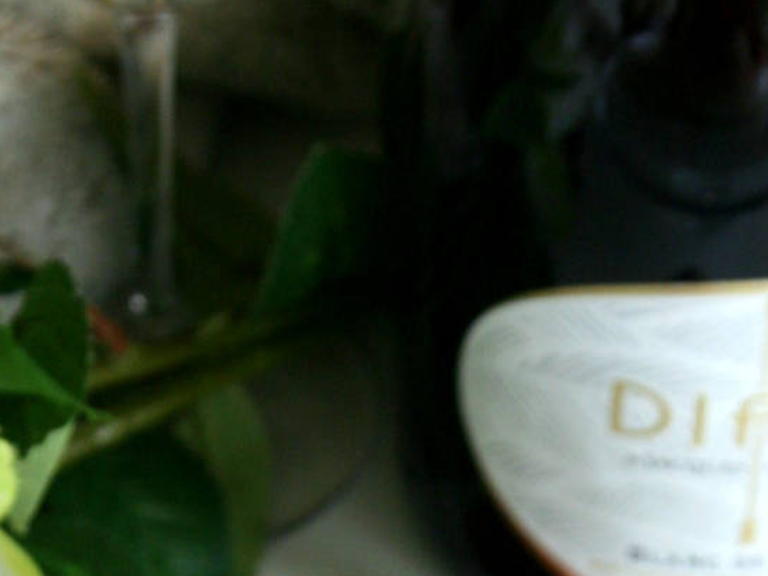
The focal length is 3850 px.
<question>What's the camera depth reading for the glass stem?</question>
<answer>56.8 cm</answer>
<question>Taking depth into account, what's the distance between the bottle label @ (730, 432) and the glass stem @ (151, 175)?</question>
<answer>10.9 cm</answer>
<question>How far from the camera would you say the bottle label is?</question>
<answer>50.9 cm</answer>
